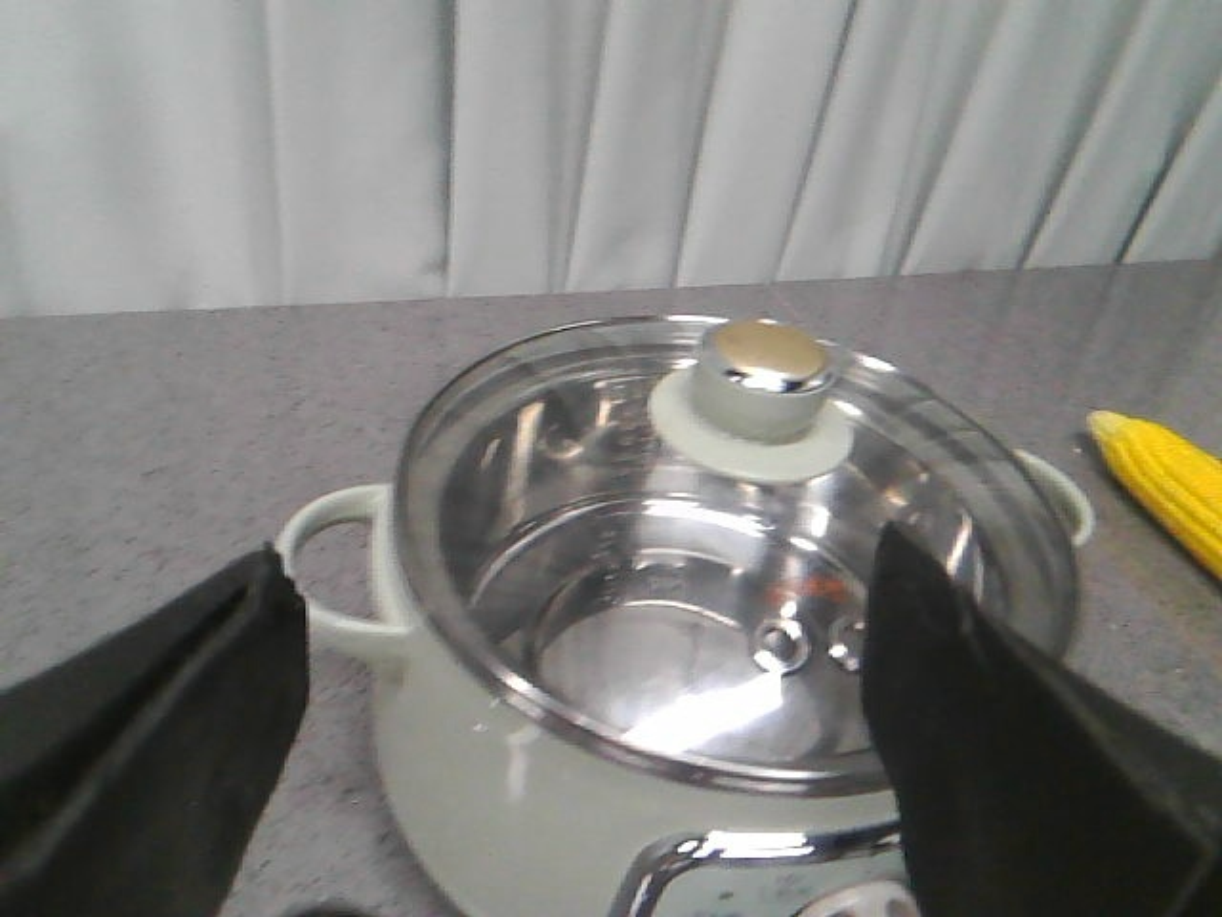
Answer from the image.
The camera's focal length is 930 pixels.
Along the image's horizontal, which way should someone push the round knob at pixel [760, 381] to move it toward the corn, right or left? right
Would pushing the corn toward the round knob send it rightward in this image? no
